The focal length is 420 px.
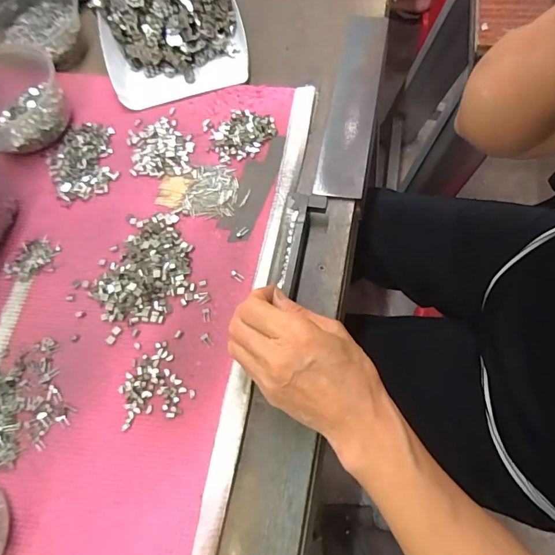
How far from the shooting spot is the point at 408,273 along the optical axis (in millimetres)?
552

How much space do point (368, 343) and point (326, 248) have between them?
204 mm

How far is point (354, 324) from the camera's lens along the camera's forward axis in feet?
1.914

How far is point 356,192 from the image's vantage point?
0.397 metres

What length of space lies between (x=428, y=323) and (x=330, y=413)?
0.323 meters

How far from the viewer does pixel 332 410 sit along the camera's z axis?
0.288 metres

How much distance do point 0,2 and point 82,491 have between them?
0.548m

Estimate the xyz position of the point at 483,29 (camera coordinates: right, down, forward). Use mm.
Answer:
(264, -318, 474)

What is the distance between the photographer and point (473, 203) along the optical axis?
0.507m

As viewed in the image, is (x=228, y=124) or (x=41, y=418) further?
(x=228, y=124)

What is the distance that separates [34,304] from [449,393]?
1.523ft

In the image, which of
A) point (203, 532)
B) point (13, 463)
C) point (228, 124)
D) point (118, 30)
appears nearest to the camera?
point (203, 532)

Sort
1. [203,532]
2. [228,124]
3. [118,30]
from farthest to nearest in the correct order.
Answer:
[118,30]
[228,124]
[203,532]

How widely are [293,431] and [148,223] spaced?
0.235 meters

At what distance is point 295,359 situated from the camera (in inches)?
11.23

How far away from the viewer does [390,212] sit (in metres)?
0.517

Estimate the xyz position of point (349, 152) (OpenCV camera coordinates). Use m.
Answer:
(0.077, -0.131, 0.414)

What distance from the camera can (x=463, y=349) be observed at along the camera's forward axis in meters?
0.512

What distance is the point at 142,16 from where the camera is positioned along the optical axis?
0.464 meters

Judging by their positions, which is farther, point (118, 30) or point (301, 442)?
point (118, 30)

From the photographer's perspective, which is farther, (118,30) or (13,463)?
(118,30)

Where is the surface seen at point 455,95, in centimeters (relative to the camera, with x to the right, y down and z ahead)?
(28.1, -28.7, 59.6)

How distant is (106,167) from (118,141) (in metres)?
0.034
